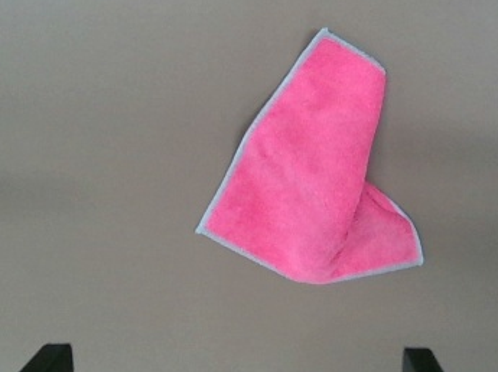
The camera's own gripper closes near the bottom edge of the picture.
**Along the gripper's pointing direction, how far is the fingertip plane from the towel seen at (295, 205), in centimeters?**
35.3

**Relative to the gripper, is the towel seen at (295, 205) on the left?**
nope

